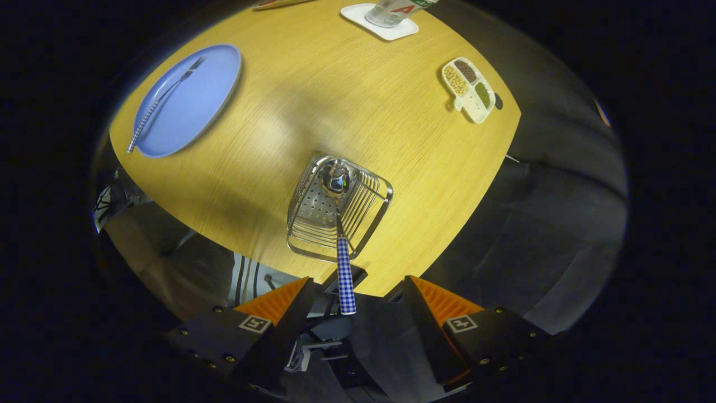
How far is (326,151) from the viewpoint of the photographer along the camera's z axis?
0.831 feet

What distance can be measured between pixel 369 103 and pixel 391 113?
0.137 feet

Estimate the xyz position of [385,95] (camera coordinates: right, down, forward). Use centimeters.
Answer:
(3.6, -20.2, 23.9)

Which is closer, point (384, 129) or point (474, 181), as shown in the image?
point (384, 129)

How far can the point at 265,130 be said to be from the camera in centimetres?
21.2

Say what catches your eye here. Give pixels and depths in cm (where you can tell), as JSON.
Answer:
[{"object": "desk", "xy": [347, 101], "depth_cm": 22.8}, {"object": "wire cutlery holder", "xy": [313, 235]}, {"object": "blue plate", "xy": [196, 106]}, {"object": "spoon", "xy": [342, 235]}, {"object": "fork", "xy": [154, 106]}]

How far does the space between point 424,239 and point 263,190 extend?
343 millimetres

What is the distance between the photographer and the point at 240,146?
0.208m

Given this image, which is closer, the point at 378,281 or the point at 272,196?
the point at 272,196

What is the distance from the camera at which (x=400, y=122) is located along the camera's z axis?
0.266 m

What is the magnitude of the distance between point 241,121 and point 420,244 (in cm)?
43.9

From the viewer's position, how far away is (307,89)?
0.667 ft

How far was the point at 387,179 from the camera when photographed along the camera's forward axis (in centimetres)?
30.1

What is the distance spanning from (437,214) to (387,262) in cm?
16.1

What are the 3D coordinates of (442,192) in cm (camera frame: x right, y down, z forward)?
(16.6, -2.7, 35.0)

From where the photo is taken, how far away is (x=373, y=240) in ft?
1.115

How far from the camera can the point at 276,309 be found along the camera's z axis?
81mm
